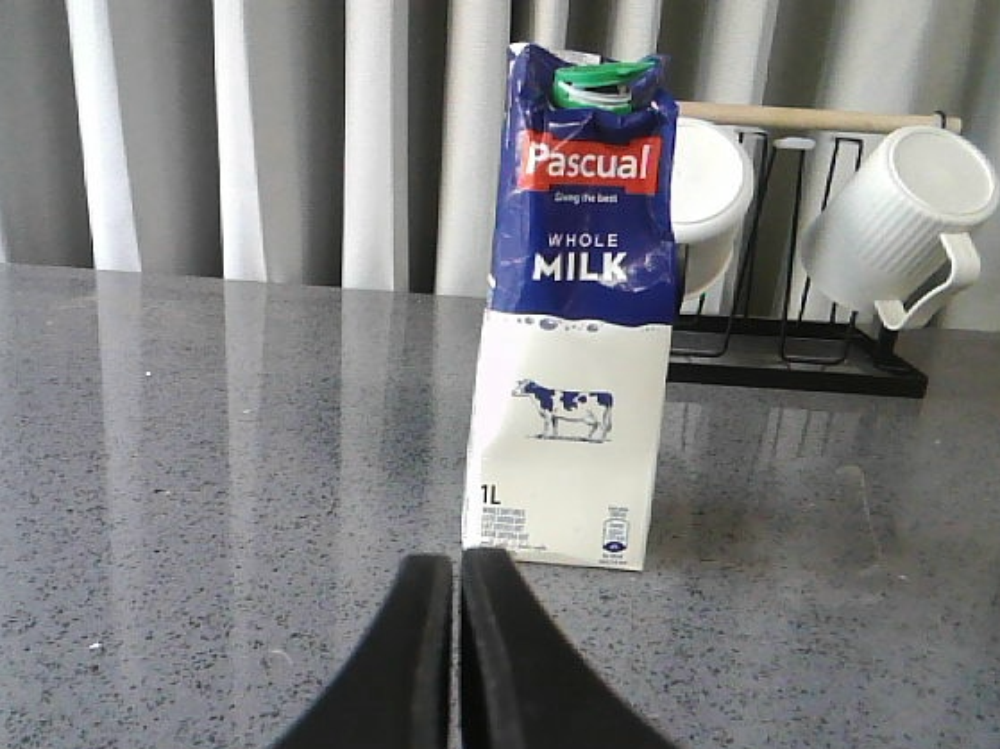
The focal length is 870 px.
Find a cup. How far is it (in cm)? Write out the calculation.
Location: (712, 170)
Endpoints: (701, 292), (718, 128)
Span in the image = sqrt((718 - 701)^2 + (292 - 128)^2) = 165 px
Physical span ≈ 10.3 cm
Depth = focal length * physical span / span in the image = 870 * 10.3 / 165 = 54.3 cm
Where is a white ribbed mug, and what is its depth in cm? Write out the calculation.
Location: (904, 218)
Endpoints: (851, 179), (972, 282)
Span in the image = sqrt((972 - 851)^2 + (282 - 179)^2) = 159 px
Physical span ≈ 9.6 cm
Depth = focal length * physical span / span in the image = 870 * 9.6 / 159 = 52.5 cm
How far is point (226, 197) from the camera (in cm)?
76.8
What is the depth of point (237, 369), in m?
0.570
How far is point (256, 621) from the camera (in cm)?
32.1
